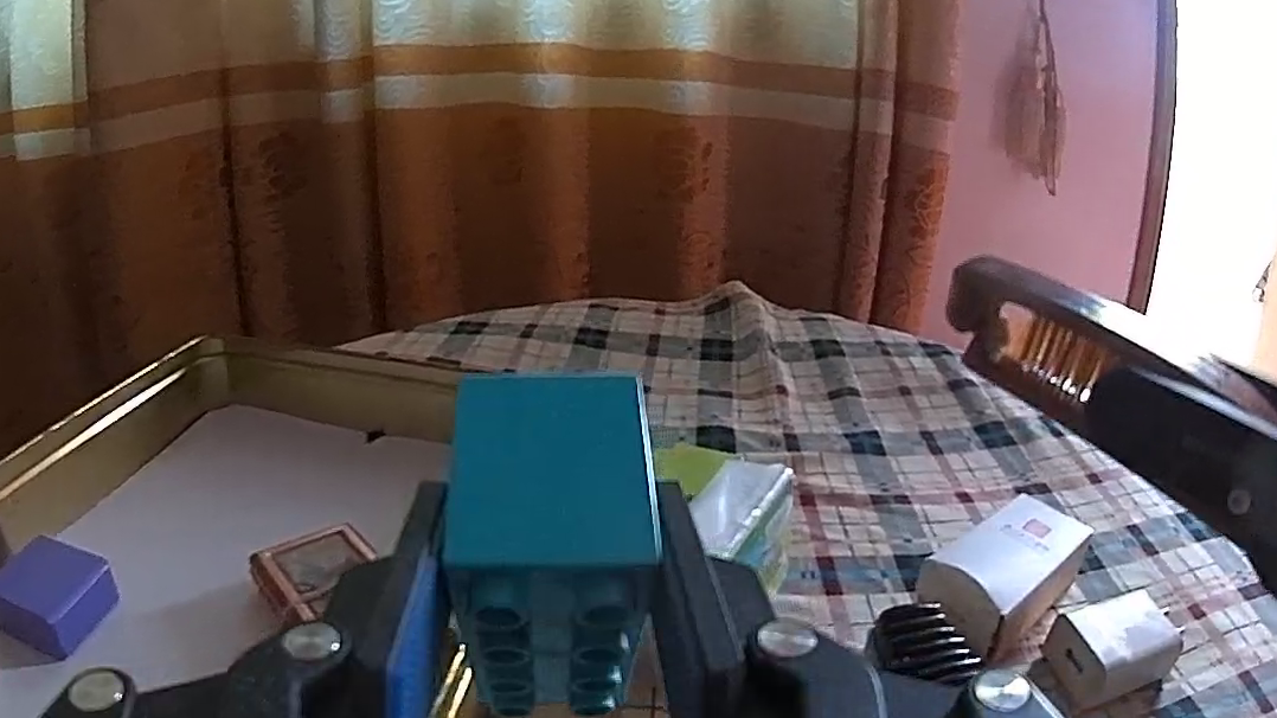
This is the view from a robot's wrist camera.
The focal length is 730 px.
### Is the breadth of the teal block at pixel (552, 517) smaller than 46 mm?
yes

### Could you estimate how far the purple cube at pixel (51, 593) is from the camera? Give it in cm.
Roughly 19.1 cm from the viewpoint.

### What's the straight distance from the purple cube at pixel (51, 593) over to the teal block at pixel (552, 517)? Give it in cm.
Around 20.1 cm, point to point.

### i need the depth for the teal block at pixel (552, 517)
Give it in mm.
Maybe 103 mm.

